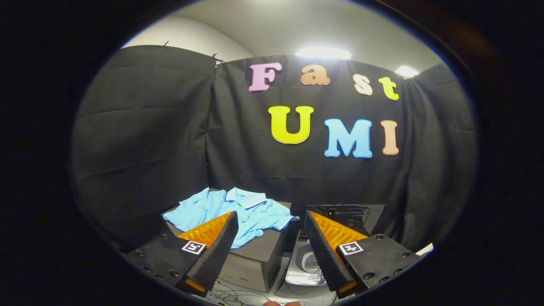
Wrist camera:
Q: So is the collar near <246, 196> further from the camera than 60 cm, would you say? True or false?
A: False.
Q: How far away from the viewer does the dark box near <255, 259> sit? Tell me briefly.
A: 22.7 cm from the camera.
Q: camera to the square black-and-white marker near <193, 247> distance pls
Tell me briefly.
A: Maybe 5.9 cm.
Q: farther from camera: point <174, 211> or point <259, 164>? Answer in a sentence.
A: Point <259, 164> sits farther back.
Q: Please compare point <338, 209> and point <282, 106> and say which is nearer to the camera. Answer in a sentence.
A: Point <338, 209> is closest.
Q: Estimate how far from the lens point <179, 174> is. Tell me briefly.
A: Somewhere near 76.0 cm.
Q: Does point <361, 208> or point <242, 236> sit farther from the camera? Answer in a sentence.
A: Point <361, 208> is farther.
